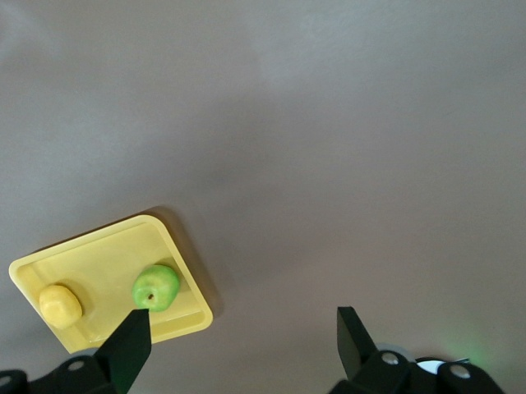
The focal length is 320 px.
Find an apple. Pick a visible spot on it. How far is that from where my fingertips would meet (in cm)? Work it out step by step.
Where the fingertips would meet: at (244, 313), depth ≈ 16.4 cm
Apple: at (156, 287), depth ≈ 54.8 cm
Ahead = object depth - fingertip depth = 54.8 - 16.4 = 38.4 cm
Right of the fingertips ≈ -17.7 cm
Down from the fingertips ≈ 9.5 cm
Total distance = sqrt(ahead^2 + right^2 + down^2) = sqrt(38.4^2 + (-17.7)^2 + 9.5^2) = 43.3 cm
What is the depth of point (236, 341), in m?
0.67
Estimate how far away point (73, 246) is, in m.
0.58
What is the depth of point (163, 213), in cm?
57.0
